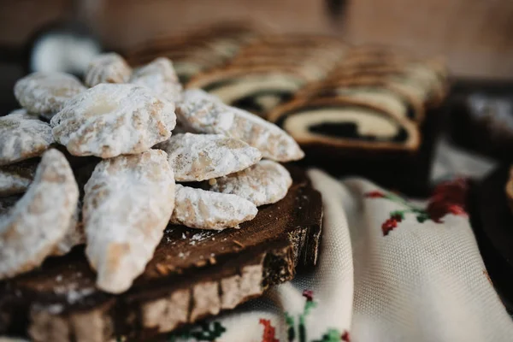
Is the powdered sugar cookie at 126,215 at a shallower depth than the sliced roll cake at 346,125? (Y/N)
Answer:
Y
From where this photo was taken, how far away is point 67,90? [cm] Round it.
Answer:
36 centimetres
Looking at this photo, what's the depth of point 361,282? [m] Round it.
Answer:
0.36 metres
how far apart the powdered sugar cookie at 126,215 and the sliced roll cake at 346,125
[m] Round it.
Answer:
0.21 metres
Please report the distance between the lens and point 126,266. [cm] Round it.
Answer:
30 centimetres
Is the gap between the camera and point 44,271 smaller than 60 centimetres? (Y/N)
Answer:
Y
